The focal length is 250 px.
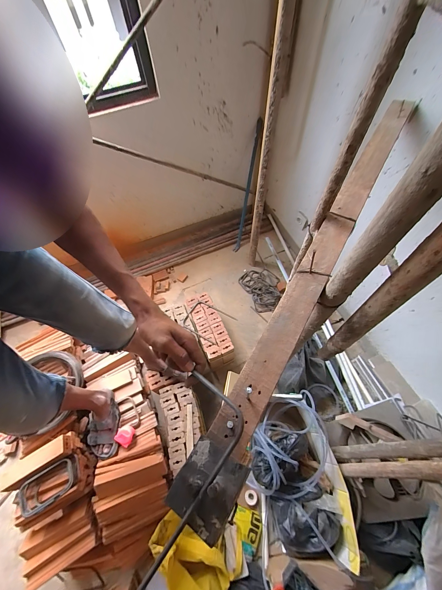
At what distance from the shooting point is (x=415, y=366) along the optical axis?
1059mm

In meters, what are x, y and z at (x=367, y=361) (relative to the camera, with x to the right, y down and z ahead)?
(0.711, 0.325, 1.193)

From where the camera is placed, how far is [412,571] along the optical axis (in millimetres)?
797

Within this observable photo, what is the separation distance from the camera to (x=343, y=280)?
398 millimetres

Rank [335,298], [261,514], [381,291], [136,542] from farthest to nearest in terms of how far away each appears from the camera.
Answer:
1. [261,514]
2. [136,542]
3. [335,298]
4. [381,291]

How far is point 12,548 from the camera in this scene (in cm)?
101.3

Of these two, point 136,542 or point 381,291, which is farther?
point 136,542

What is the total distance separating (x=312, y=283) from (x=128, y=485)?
0.94 m

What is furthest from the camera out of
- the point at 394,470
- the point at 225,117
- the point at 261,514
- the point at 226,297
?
the point at 226,297

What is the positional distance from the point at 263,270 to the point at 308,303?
115.6 cm

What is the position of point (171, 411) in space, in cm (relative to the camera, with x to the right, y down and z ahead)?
(-20.9, 48.8, 102.9)

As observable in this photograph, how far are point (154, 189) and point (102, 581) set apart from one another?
5.553 feet

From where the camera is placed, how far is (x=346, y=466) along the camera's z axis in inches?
35.42

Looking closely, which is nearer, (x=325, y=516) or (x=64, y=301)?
(x=64, y=301)

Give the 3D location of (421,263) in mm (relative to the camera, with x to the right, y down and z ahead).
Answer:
(241, -38, 295)

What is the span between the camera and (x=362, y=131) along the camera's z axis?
37.4 cm

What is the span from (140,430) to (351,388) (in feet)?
3.30

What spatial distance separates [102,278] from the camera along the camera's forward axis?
396mm

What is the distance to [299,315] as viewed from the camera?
0.43 meters

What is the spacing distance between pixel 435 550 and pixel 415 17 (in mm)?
1222

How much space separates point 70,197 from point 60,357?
90.6cm

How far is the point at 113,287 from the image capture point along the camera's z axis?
1.291 ft

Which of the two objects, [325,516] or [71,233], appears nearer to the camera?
[71,233]
